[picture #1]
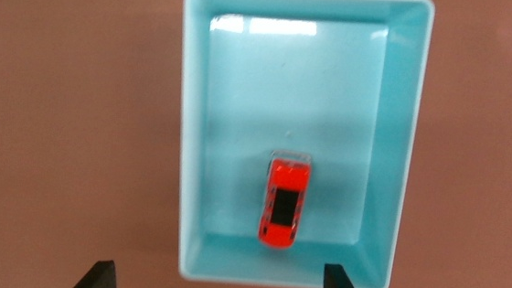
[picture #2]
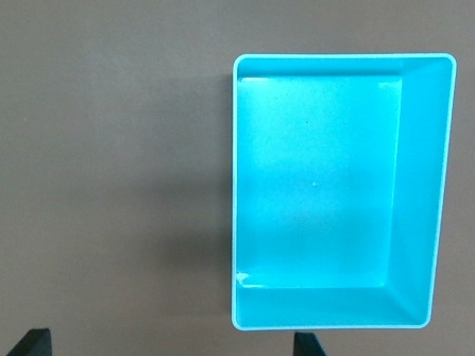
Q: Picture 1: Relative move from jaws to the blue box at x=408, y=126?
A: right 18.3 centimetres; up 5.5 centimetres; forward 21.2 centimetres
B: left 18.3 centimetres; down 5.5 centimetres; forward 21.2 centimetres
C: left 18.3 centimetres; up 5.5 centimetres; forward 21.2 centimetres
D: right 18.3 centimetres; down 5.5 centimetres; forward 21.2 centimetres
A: A
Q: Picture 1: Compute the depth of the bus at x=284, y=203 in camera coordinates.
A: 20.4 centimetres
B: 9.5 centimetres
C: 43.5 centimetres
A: C
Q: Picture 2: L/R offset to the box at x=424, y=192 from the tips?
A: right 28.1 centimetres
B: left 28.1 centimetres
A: A
